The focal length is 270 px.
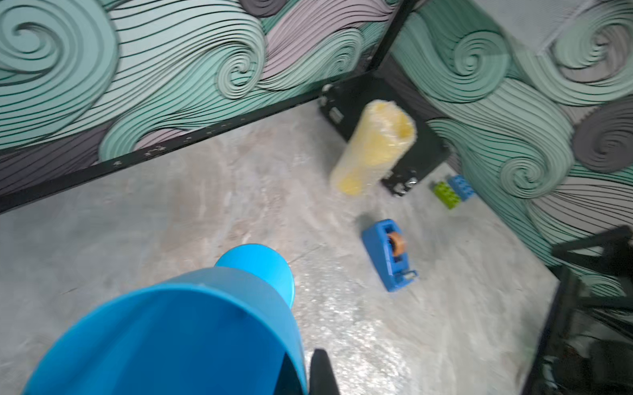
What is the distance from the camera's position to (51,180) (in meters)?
0.383

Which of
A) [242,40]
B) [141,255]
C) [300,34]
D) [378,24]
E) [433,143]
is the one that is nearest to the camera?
[141,255]

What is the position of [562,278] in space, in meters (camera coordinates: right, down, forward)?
(0.607, 0.190, 0.694)

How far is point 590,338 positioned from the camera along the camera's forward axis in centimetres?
62.0

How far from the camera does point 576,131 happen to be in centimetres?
62.4

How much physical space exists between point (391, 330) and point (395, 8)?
2.400 ft

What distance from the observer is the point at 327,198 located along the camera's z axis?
54.6cm

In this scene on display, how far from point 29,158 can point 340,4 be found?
1.958 ft

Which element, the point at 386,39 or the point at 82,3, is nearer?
the point at 82,3

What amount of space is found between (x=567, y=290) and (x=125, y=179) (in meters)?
0.976

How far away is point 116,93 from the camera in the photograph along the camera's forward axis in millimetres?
368

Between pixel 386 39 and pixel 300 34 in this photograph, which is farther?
pixel 386 39

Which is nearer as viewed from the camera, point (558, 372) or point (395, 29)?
point (558, 372)

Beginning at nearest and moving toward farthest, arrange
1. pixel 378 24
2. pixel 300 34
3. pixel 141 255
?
pixel 141 255 < pixel 300 34 < pixel 378 24

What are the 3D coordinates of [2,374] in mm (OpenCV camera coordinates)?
(-351, 186, 273)

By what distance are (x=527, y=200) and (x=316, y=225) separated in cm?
59.5

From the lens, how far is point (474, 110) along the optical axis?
2.438 feet

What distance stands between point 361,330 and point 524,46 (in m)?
0.673

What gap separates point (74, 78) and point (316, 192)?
15.53 inches

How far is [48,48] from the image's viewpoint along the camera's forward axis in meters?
0.280

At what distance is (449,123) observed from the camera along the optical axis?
0.795m

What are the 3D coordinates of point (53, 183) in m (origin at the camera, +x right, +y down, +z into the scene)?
(-0.396, -0.019, 0.383)

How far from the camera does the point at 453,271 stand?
1.868 ft
